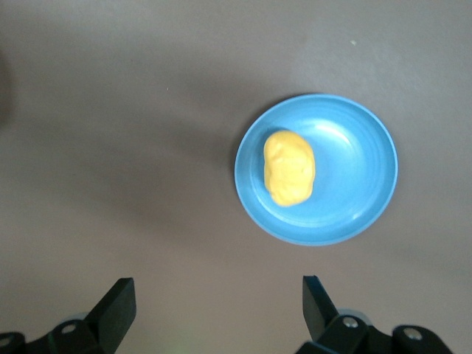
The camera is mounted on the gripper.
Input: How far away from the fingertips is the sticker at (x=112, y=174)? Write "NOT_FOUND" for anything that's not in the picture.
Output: NOT_FOUND
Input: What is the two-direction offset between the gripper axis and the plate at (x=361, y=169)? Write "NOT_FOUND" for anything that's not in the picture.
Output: 0.167 m to the right; 0.048 m up
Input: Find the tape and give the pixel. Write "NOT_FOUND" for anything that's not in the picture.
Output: NOT_FOUND
